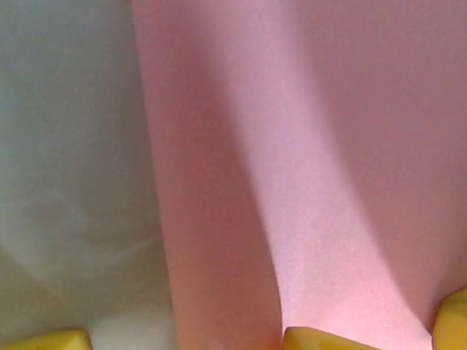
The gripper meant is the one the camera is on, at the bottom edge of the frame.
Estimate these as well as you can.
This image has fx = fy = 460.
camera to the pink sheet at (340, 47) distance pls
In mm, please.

Approximately 86 mm

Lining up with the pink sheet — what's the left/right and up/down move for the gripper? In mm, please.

Right: 29 mm; up: 56 mm

